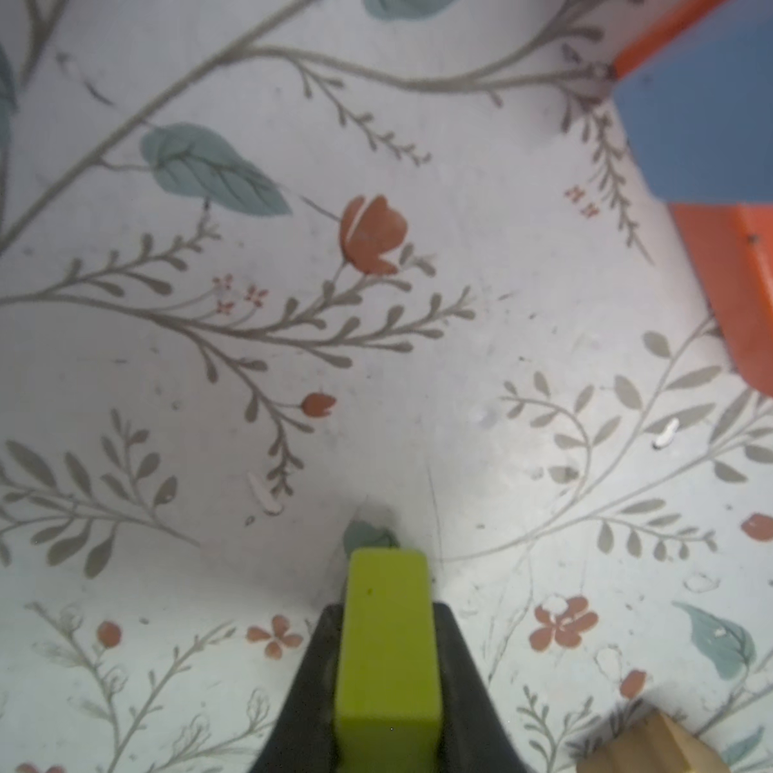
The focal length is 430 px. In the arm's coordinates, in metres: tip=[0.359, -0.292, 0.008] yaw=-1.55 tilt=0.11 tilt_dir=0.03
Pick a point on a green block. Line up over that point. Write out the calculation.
Green block: pixel (387, 662)
Going straight down, the gripper lands at: (387, 605)
Error right in the picture: about 0.000 m
Error up in the picture: about 0.019 m (as if seen from straight overhead; perspective puts the point's pixel below the landing spot)
Picture right, in the arm's axes = (cos(yaw), sin(yaw)) = (cos(-1.55), sin(-1.55)) = (0.021, -1.000)
Picture up, in the arm's axes = (-sin(yaw), cos(yaw)) = (1.000, 0.021)
Move = error right * picture right + error up * picture up = 0.000 * (0.021, -1.000) + 0.019 * (1.000, 0.021) = (0.019, 0.000) m
New position = tip + move = (0.359, -0.292) + (0.019, 0.000) = (0.378, -0.292) m
Distance to move = sqrt(0.019^2 + 0.000^2) = 0.019 m
Lined up already (within 0.02 m)? 0.019 < 0.02, so yes
